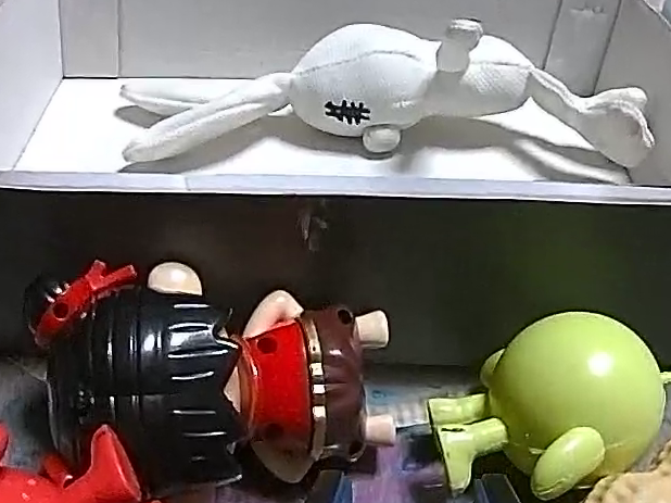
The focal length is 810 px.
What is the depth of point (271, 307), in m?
0.22
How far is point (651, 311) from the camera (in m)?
0.25
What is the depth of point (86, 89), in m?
0.36
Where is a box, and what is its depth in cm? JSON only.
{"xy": [476, 231], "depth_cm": 22.0}
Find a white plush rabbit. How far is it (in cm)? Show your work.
Position in the image: (367, 79)
Edges: (387, 152), (388, 27)
Apparent span = √((388 − 387)² + (152 − 27)²) = 125 px
Real span ≈ 5.3 cm
Depth = focal length × real span / apparent span = 810 × 5.3 / 125 = 34.3 cm
